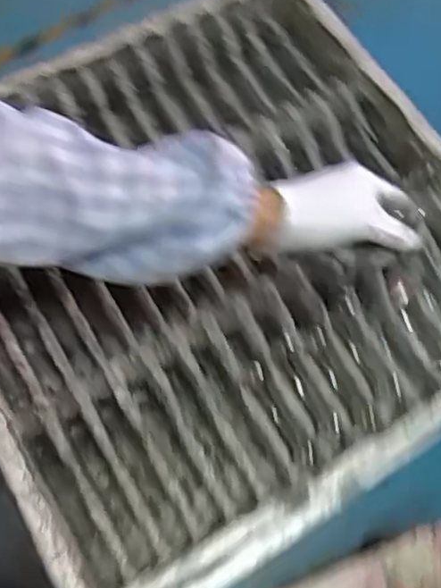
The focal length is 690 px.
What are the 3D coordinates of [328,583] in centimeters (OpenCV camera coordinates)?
(13.0, 35.2, 82.3)

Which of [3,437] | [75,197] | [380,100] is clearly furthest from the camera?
[380,100]

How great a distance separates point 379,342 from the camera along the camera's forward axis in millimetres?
687

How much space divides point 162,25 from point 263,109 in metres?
0.153

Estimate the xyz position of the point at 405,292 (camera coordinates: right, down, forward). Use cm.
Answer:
(18.4, -0.1, 68.6)

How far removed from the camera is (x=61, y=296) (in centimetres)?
68.9

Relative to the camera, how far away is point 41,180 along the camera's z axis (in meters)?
0.445

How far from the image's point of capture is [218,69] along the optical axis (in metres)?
0.833

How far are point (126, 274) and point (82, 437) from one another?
239 mm

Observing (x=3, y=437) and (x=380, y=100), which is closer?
(x=3, y=437)

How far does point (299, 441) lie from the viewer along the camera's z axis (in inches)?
25.05

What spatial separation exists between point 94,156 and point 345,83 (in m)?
0.445

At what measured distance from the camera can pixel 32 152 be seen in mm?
443

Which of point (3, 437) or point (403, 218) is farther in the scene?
point (3, 437)

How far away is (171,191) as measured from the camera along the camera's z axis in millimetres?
470

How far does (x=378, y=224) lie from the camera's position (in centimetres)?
49.8

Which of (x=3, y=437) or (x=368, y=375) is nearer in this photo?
(x=3, y=437)

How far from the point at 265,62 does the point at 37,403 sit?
1.571ft

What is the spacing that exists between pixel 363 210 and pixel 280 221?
2.70 inches

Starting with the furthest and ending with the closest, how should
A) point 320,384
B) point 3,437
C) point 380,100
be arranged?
1. point 380,100
2. point 320,384
3. point 3,437

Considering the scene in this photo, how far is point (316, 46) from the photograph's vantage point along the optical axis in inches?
32.94

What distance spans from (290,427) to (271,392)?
37 mm

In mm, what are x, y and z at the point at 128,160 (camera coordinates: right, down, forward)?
(-62, -90, 469)
